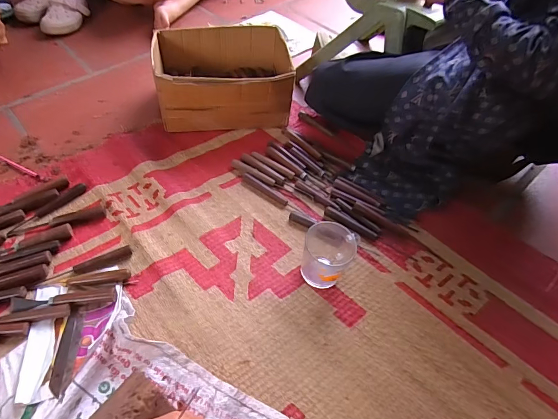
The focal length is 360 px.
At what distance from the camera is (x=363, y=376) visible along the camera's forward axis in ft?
1.910

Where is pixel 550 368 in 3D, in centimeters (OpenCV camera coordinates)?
(44.8, 26.4, 63.5)

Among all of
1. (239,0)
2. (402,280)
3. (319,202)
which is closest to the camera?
(402,280)

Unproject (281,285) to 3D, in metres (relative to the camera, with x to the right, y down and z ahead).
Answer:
(0.003, 0.141, 0.665)

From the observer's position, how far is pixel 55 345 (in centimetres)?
54.5

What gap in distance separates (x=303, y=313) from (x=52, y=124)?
77.0 centimetres

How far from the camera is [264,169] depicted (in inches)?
32.30

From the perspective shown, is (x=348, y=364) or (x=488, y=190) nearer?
(x=348, y=364)

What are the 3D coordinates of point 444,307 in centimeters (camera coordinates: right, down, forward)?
(29.6, 17.6, 67.2)

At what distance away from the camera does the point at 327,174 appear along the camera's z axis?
32.44 inches

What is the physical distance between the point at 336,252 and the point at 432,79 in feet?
1.290

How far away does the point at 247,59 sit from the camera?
0.991 meters

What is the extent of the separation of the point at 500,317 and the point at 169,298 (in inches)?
23.55

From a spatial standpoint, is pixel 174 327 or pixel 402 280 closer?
pixel 174 327

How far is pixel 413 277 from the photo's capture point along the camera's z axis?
700mm

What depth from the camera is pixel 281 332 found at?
61.1 centimetres

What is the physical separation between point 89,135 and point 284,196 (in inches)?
20.48

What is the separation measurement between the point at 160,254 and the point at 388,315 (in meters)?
0.434

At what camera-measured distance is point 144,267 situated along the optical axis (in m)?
0.651

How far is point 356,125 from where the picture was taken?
87.1 cm

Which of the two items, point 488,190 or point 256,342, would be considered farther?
point 488,190

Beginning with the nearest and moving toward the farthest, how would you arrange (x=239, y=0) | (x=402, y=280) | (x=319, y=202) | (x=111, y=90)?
(x=402, y=280) → (x=319, y=202) → (x=111, y=90) → (x=239, y=0)

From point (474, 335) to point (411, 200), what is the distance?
0.280 m
